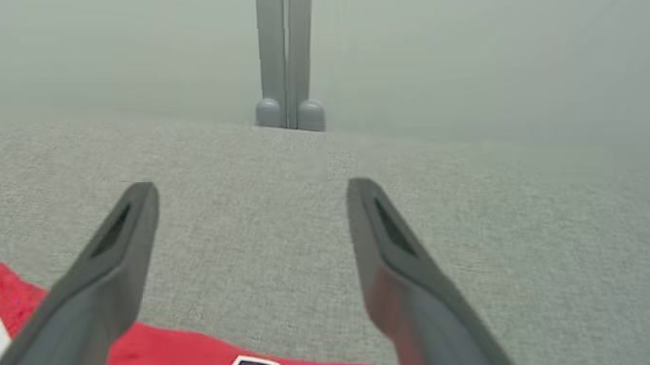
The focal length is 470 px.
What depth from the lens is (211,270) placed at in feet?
0.948

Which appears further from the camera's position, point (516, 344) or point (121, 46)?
point (121, 46)

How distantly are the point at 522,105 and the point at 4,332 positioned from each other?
666 mm

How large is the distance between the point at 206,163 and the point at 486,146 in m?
0.234

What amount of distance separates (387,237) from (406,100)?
2.091 feet

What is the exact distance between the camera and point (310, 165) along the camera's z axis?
38.7cm

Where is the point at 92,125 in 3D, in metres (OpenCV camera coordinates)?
(-0.228, -0.055, 0.432)

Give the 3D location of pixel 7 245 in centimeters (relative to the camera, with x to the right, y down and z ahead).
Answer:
(-21.8, 4.5, 29.4)

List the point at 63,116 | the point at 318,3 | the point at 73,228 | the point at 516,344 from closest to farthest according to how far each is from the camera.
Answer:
1. the point at 516,344
2. the point at 73,228
3. the point at 63,116
4. the point at 318,3

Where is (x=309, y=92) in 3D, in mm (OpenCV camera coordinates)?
(-25, -136, 721)

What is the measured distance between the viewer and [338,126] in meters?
0.752

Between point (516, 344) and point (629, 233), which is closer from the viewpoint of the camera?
point (516, 344)

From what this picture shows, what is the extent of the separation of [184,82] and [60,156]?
0.376 metres

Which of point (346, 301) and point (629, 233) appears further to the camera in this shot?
point (629, 233)

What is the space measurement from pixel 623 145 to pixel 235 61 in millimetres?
546

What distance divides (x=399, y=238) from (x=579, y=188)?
0.333 meters

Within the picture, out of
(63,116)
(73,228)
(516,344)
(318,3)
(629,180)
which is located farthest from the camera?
(318,3)

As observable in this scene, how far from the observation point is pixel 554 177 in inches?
15.51

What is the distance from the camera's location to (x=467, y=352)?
0.243 feet

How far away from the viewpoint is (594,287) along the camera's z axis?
0.306 m

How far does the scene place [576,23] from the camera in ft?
2.025

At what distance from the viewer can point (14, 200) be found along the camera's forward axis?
32.9 cm

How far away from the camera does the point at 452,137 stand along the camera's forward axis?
737mm
